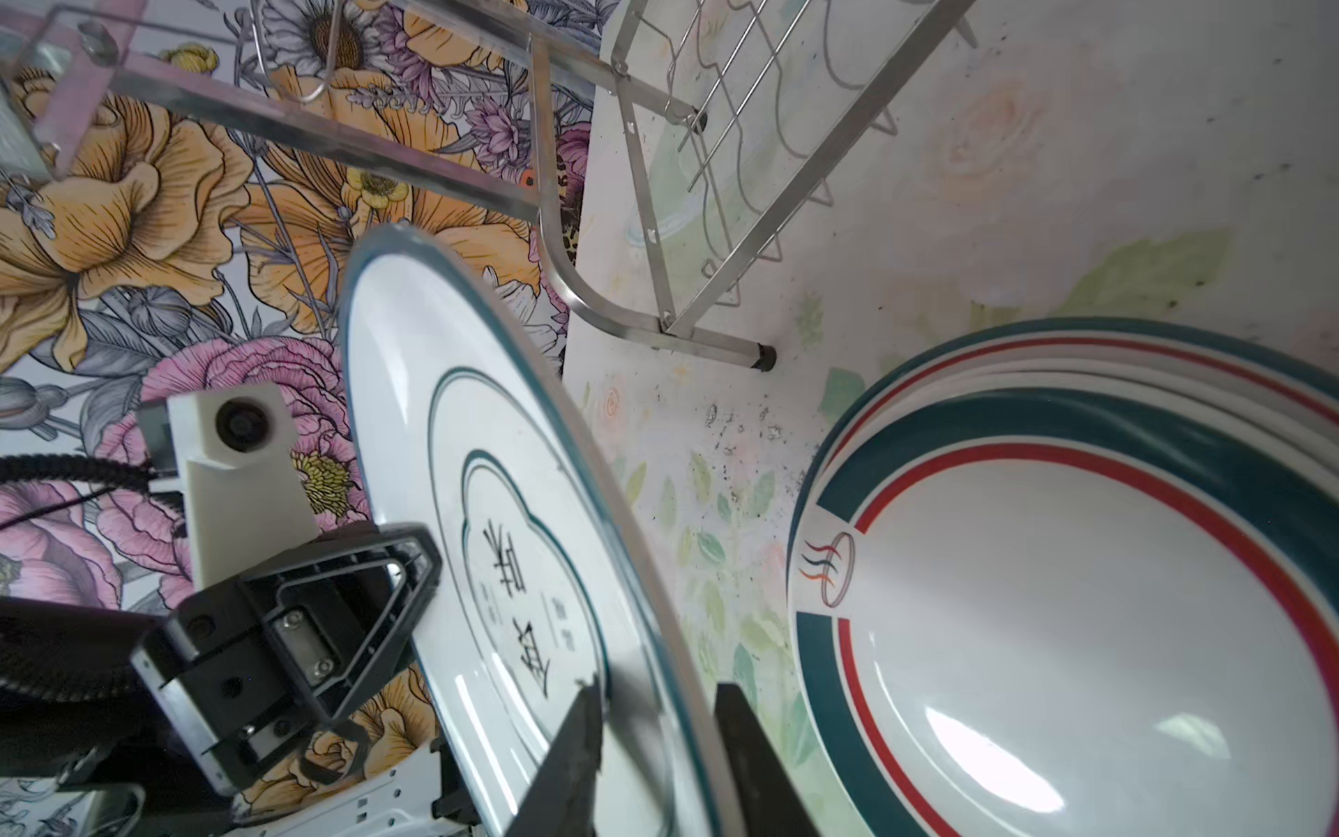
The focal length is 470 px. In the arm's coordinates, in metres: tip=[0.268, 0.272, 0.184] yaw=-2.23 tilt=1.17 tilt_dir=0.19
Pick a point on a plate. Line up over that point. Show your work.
Plate: at (551, 612)
Going straight down, the gripper lands at: (1021, 634)
Gap right in the picture ≈ -0.021 m
Gap up in the picture ≈ 0.017 m
Picture right, in the arm's axes = (cos(yaw), sin(yaw)) = (cos(-2.23), sin(-2.23)) = (-0.612, -0.790)
Picture up, in the arm's axes = (-sin(yaw), cos(yaw)) = (0.790, -0.612)
Move = gap right · picture right + gap up · picture up = -0.021 · (-0.612, -0.790) + 0.017 · (0.790, -0.612) = (0.026, 0.006) m
New position = tip + move = (0.268, 0.272) + (0.026, 0.006) = (0.294, 0.278) m
Length of the move = √(0.026² + 0.006²) = 0.027 m
Lined up already (within 0.02 m)? 0.027 ≥ 0.02, so no
